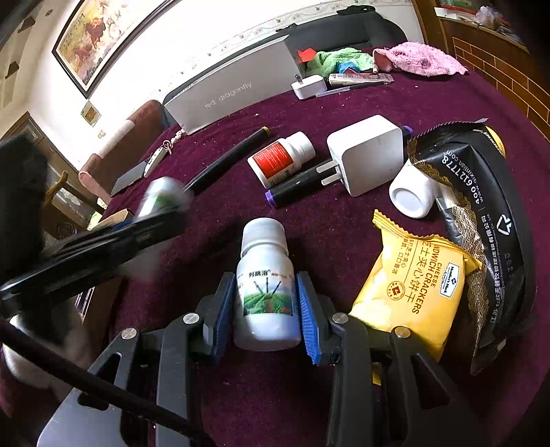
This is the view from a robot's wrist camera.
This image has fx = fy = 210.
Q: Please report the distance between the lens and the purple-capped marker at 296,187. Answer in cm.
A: 16.1
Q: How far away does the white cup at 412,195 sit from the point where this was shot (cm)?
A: 9.9
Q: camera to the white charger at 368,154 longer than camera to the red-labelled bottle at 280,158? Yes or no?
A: No.
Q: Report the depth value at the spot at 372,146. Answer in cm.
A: 11.3
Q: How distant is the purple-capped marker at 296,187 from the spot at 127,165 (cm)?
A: 150.2
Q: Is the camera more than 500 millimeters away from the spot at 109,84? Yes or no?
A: Yes.
